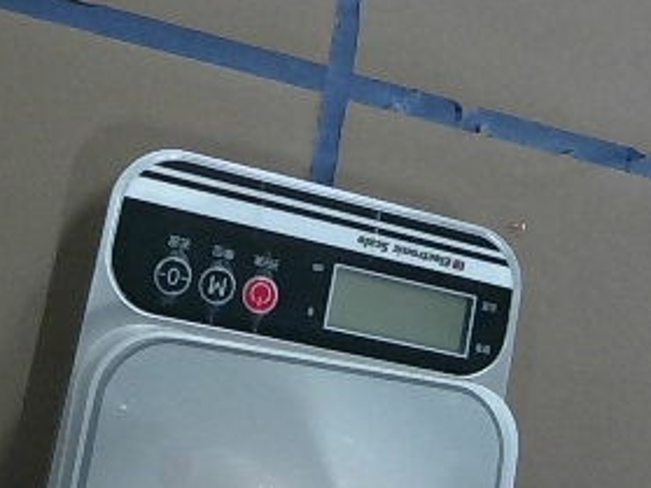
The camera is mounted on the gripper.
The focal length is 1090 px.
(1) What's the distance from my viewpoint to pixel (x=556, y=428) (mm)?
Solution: 409 mm
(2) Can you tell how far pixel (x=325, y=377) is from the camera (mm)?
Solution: 337 mm
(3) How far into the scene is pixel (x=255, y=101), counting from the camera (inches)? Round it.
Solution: 14 in
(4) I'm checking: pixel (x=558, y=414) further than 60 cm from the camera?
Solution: no
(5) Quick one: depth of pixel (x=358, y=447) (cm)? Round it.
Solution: 34 cm
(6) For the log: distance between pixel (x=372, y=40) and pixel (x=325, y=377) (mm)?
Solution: 122 mm
